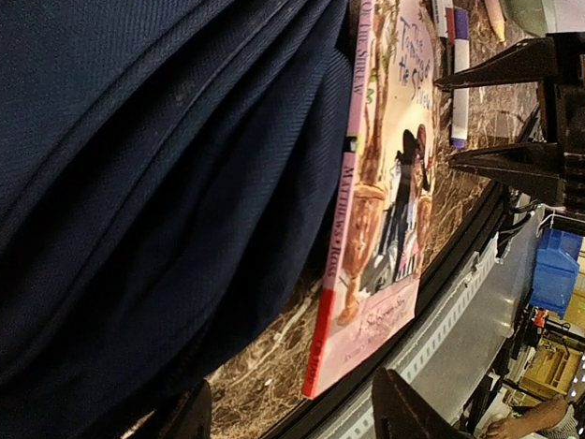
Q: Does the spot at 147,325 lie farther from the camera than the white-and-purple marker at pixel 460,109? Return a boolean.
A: false
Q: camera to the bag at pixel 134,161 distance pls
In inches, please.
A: 2.4 in
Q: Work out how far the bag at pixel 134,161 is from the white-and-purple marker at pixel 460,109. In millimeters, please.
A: 248 mm
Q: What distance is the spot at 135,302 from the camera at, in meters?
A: 0.068 m
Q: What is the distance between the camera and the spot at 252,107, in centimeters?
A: 7.8 cm
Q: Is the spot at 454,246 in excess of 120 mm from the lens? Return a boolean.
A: true
